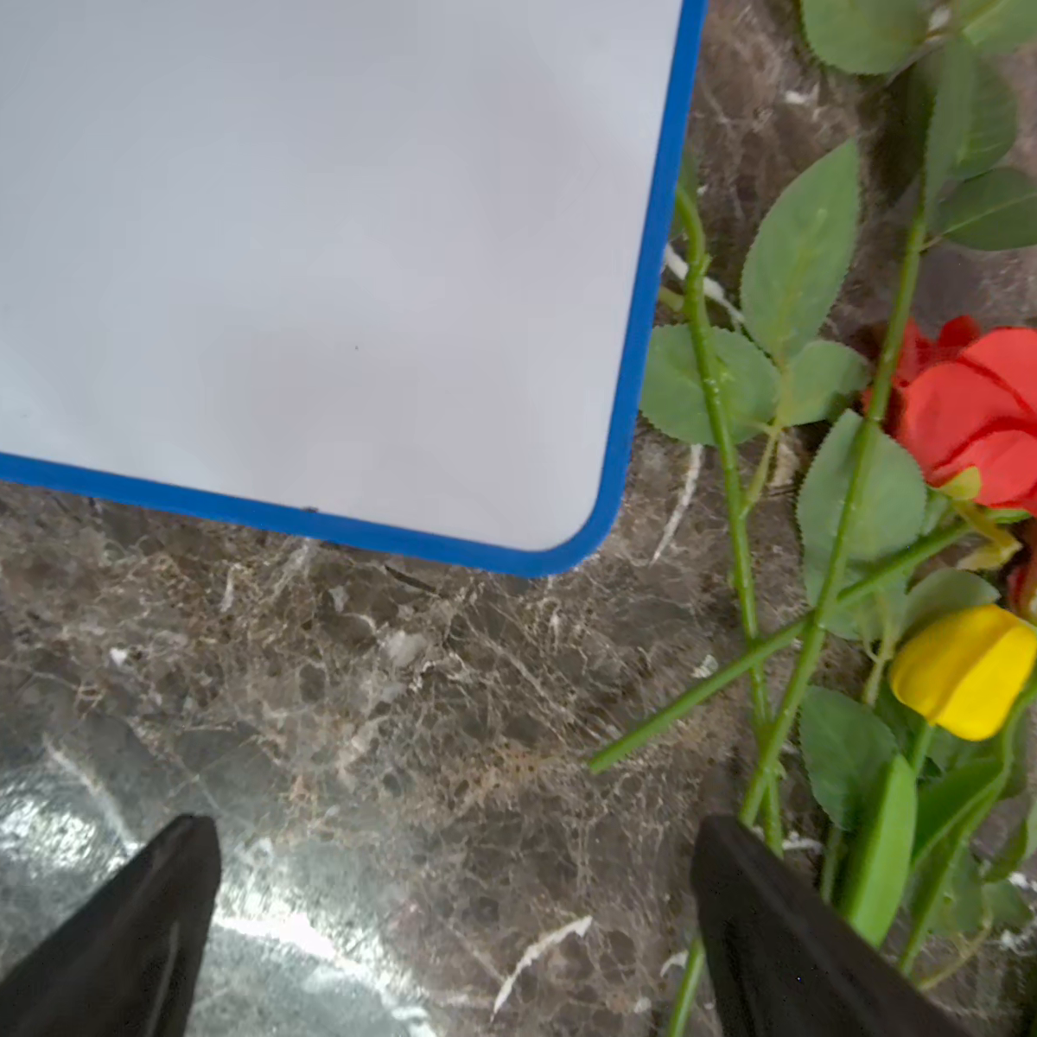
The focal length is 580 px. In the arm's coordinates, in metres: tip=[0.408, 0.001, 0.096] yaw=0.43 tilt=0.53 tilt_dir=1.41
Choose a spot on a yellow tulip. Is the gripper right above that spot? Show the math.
Yellow tulip: pixel (965, 664)
Going straight down, the gripper lands at: (367, 686)
Gap right in the image ≈ 0.199 m
Gap up in the image ≈ -0.001 m
Image right, in the arm's axes = (cos(yaw), sin(yaw)) = (cos(0.43), sin(0.43)) = (0.909, 0.417)
Image up, in the arm's axes = (-sin(yaw), cos(yaw)) = (-0.417, 0.909)
Move = gap right × image right + gap up × image up = 0.199 × (0.909, 0.417) + (-0.001) × (-0.417, 0.909) = (0.181, 0.082) m
Goal = tip + move = (0.408, 0.001) + (0.181, 0.082) = (0.589, 0.083) m
Distance to move = √(0.181² + 0.082²) = 0.199 m
Lined up (within 0.02 m)? 0.199 ≥ 0.02, so no
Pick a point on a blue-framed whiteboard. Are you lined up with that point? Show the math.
Blue-framed whiteboard: pixel (244, 264)
Going straight down, the gripper lands at: (367, 686)
Gap right in the image ≈ -0.033 m
Gap up in the image ≈ 0.101 m
Image right, in the arm's axes = (cos(yaw), sin(yaw)) = (cos(0.43), sin(0.43)) = (0.909, 0.417)
Image up, in the arm's axes = (-sin(yaw), cos(yaw)) = (-0.417, 0.909)
Move = gap right × image right + gap up × image up = -0.033 × (0.909, 0.417) + 0.101 × (-0.417, 0.909) = (-0.072, 0.078) m
Goal = tip + move = (0.408, 0.001) + (-0.072, 0.078) = (0.336, 0.079) m
Distance to move = √((-0.072)² + 0.078²) = 0.106 m
Lined up (within 0.02 m)? 0.106 ≥ 0.02, so no
